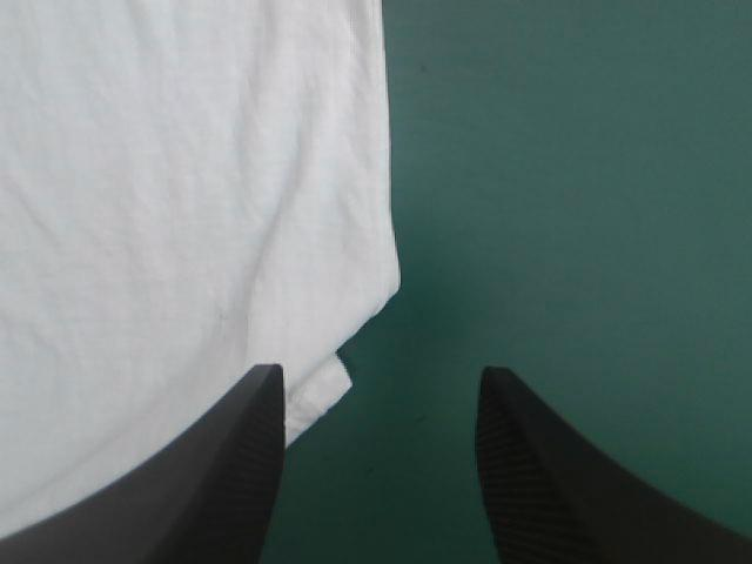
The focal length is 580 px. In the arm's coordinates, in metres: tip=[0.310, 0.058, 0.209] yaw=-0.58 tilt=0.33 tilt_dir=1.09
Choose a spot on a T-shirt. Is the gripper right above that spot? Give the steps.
T-shirt: at (176, 213)
Where the gripper would land: (386, 319)
Error right in the image ~ -0.091 m
Error up in the image ~ 0.043 m
Image right, in the arm's axes = (cos(yaw), sin(yaw)) = (cos(-0.58), sin(-0.58)) = (0.836, -0.548)
Image up, in the arm's axes = (-sin(yaw), cos(yaw)) = (0.548, 0.836)
Move = error right * image right + error up * image up = -0.091 * (0.836, -0.548) + 0.043 * (0.548, 0.836) = (-0.053, 0.086) m
Goal = tip + move = (0.310, 0.058) + (-0.053, 0.086) = (0.257, 0.144) m
Length of the move = sqrt((-0.053)**2 + 0.086**2) = 0.101 m
Lined up (within 0.02 m)? 0.101 >= 0.02, so no
